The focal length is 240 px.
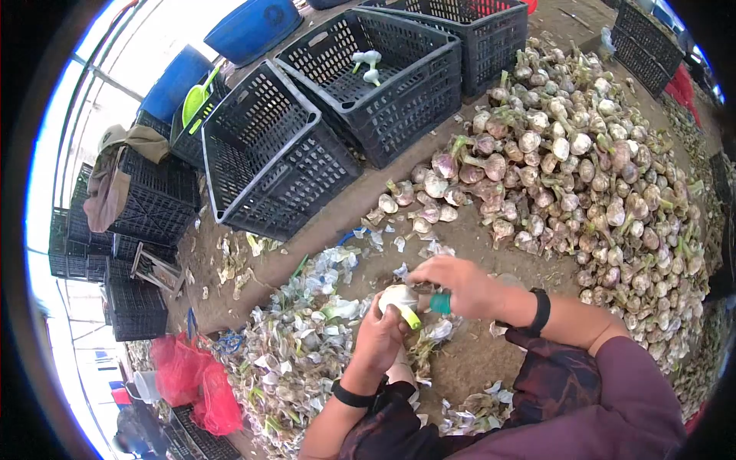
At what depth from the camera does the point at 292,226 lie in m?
0.567

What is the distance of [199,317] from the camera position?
0.630 metres

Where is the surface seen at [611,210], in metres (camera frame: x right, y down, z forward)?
(0.521, -0.059, 0.365)

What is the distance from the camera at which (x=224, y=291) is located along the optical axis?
2.039ft

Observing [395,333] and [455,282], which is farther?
[395,333]

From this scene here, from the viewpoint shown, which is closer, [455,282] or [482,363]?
[455,282]

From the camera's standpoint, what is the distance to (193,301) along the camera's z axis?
65.1cm

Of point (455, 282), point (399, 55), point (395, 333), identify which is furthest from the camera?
point (399, 55)

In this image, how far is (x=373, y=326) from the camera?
307mm

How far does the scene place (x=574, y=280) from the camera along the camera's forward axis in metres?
0.521

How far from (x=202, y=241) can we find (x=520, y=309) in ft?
3.252

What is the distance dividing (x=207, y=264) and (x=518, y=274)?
1.013 meters

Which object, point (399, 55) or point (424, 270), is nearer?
point (424, 270)

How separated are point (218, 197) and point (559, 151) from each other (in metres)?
0.752

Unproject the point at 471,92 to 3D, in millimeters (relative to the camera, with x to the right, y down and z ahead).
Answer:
(216, -373, 510)

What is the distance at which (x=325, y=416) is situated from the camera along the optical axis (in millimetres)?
258

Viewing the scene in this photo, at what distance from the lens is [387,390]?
30.6 centimetres

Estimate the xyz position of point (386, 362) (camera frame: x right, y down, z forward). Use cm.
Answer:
(-0.4, 18.6, 31.0)

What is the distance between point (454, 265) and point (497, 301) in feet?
0.247

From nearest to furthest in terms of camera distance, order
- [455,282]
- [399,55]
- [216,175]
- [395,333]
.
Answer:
1. [455,282]
2. [395,333]
3. [216,175]
4. [399,55]

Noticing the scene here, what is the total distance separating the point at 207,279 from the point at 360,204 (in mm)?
620

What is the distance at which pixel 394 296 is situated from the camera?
1.042 feet

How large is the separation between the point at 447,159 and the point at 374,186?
0.200 m
